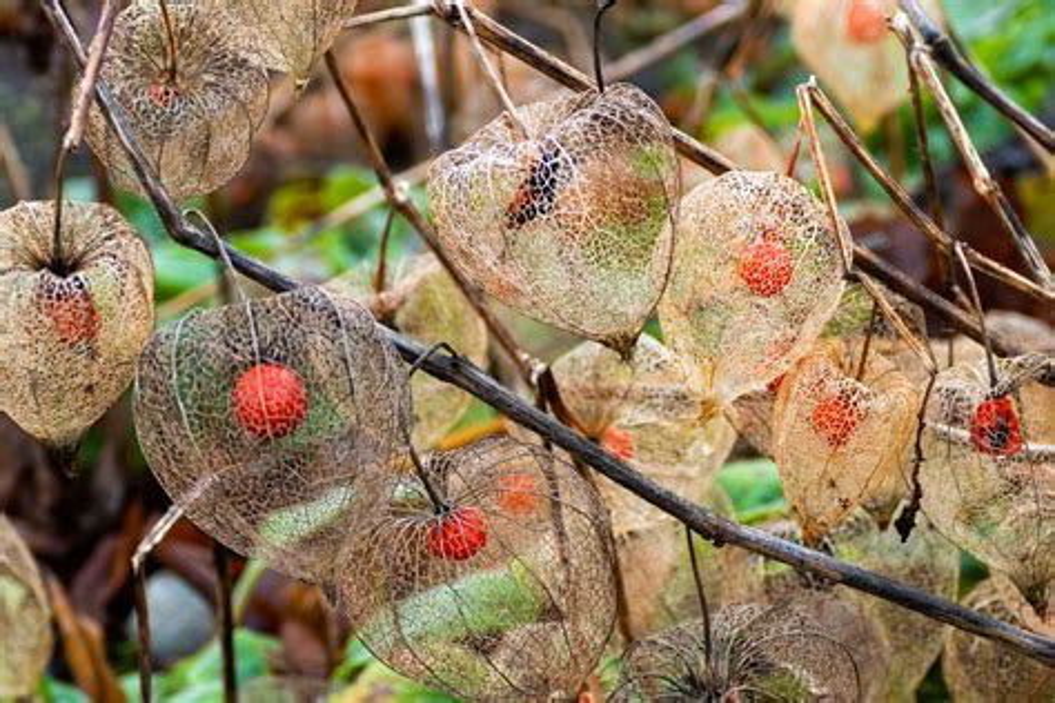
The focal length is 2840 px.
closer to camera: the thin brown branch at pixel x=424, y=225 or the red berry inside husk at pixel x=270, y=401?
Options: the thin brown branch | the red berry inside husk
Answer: the red berry inside husk
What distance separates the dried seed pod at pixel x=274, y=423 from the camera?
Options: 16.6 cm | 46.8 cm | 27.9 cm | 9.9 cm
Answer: 46.8 cm
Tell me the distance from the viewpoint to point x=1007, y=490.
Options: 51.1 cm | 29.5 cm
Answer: 51.1 cm
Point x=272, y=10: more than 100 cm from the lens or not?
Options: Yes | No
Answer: No
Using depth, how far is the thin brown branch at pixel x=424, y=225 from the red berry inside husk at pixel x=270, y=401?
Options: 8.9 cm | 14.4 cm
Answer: 14.4 cm
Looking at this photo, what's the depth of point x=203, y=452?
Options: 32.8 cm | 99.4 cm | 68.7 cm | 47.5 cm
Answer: 47.5 cm
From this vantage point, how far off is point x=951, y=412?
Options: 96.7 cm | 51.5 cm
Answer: 51.5 cm
